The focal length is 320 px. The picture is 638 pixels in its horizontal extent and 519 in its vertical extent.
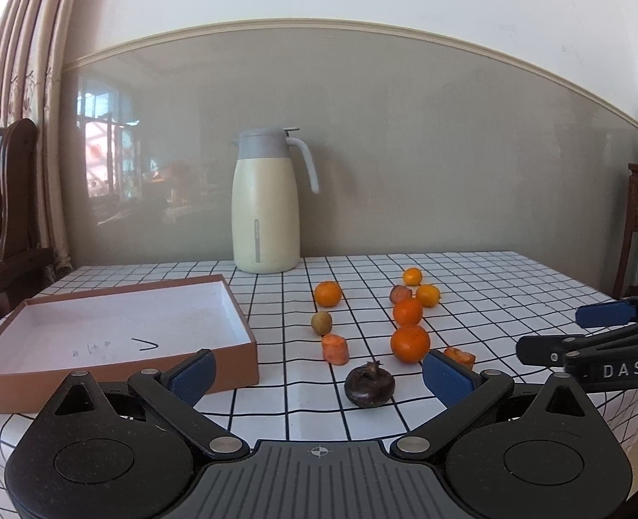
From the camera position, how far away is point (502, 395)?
0.244 feet

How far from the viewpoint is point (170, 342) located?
0.34 metres

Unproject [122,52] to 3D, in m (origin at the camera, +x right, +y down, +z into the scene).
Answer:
(-0.488, -0.526, 0.561)

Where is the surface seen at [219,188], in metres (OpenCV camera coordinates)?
(-0.224, -0.162, 0.684)

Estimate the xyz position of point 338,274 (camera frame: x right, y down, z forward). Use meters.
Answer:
(0.036, 0.029, 0.595)

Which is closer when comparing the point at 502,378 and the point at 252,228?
the point at 502,378

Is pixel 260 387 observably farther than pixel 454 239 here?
No

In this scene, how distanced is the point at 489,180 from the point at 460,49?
0.37 metres

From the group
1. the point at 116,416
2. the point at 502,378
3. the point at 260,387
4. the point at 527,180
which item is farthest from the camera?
the point at 527,180

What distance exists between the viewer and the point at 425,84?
2.187ft

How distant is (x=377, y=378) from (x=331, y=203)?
1.694 ft

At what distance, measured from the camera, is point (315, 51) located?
625 mm

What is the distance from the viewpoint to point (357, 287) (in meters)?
0.53

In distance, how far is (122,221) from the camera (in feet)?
2.21

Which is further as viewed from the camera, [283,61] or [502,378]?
[283,61]

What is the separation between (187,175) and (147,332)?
426mm

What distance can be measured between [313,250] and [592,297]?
62.0cm

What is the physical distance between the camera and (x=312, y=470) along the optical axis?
5.1cm

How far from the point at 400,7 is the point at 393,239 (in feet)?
2.04

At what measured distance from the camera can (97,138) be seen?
0.61m

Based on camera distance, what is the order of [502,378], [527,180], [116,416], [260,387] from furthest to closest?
[527,180] > [260,387] > [502,378] > [116,416]

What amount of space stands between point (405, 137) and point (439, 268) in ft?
1.03

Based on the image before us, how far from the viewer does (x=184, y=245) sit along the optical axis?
70.5 cm
